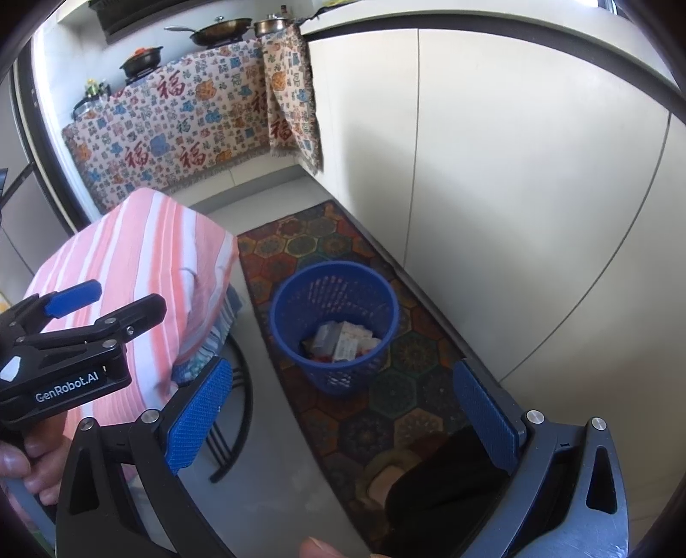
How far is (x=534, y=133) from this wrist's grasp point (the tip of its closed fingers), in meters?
0.350

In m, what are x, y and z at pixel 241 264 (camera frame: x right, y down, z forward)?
(-0.372, -0.069, 0.949)

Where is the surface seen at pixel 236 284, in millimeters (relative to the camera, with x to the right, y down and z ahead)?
(-365, 5, 885)

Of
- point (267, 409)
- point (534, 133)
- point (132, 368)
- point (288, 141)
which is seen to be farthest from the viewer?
point (288, 141)

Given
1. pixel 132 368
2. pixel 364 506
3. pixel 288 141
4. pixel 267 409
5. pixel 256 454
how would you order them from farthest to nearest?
pixel 288 141, pixel 267 409, pixel 256 454, pixel 364 506, pixel 132 368

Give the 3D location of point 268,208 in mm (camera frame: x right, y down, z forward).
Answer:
(-337, -346, 1173)

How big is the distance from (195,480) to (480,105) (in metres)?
0.986

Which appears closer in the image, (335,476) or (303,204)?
(335,476)

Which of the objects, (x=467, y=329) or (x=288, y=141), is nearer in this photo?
(x=467, y=329)

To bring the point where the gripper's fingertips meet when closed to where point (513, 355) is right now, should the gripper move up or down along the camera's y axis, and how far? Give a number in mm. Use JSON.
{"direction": "down", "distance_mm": 105}

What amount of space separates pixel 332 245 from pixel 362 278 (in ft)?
1.418

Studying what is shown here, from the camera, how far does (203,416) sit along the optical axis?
79 millimetres

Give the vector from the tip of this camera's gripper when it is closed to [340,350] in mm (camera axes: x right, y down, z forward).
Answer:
(0, 117, 463)

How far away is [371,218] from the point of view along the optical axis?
0.789 metres

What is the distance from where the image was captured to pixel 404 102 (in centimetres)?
41.7

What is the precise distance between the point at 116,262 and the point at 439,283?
0.669 m

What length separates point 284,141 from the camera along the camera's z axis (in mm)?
1033

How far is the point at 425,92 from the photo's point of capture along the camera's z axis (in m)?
0.356

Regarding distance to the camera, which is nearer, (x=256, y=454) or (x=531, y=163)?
(x=531, y=163)

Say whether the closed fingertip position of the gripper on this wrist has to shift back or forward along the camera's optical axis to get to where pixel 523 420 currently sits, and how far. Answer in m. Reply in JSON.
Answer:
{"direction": "back", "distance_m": 0.069}

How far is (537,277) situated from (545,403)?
26.6 centimetres

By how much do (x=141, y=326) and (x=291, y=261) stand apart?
0.834m

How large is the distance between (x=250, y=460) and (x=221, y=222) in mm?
1017

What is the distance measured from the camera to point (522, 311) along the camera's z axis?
37.6 cm

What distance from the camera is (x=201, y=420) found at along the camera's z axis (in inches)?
3.04

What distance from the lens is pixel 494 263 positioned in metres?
0.404

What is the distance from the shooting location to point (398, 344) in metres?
0.696
